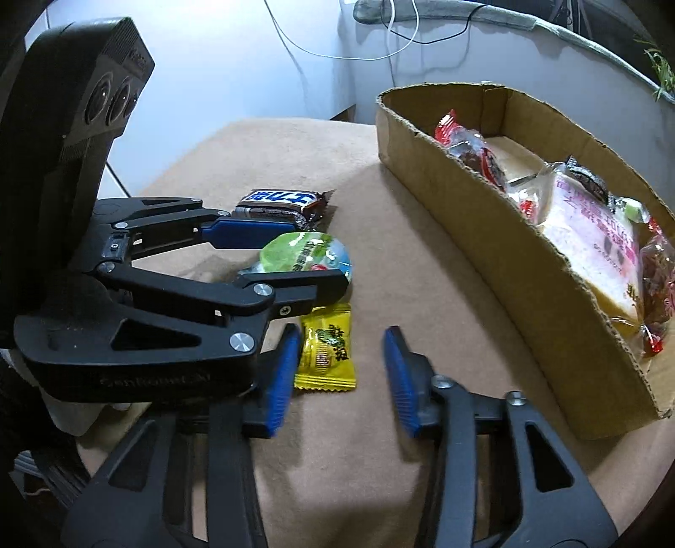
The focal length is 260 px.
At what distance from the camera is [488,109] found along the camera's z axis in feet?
0.645

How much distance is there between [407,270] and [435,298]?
0.023 meters

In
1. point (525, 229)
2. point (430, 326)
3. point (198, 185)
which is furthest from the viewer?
point (198, 185)

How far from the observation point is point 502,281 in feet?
0.364

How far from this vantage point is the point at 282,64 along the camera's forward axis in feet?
1.297

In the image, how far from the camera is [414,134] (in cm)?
12.3

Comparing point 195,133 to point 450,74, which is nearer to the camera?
point 195,133

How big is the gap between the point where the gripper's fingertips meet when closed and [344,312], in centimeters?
1.3

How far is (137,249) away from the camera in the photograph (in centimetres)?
10.3

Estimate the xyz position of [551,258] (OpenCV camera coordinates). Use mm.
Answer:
(74, -3, 68)

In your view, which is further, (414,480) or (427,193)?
(427,193)

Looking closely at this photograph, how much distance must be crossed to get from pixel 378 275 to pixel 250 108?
43.1 cm

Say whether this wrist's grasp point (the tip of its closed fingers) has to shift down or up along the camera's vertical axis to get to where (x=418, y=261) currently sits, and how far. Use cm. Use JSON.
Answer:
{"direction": "up", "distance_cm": 3.9}

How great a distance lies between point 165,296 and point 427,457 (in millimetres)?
122

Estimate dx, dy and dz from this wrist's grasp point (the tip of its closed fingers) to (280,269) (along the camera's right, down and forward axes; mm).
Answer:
(-31, -35, 3)

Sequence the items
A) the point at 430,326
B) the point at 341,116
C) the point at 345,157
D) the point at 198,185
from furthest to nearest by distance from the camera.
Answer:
the point at 341,116
the point at 198,185
the point at 345,157
the point at 430,326

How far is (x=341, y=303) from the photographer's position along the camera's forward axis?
136 mm

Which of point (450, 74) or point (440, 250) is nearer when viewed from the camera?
point (440, 250)

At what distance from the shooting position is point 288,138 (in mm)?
269

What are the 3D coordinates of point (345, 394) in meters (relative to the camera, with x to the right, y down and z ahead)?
(0.003, 0.060, 0.110)

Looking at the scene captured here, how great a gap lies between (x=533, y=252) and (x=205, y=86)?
0.462 metres

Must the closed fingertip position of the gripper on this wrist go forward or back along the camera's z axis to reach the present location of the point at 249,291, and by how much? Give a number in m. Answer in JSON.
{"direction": "back", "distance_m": 0.042}

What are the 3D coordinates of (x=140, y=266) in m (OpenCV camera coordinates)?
(-0.178, 0.000, 0.184)

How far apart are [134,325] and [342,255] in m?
0.106

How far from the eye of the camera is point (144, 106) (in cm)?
23.6

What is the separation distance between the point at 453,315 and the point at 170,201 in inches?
6.94

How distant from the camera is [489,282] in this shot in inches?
4.98
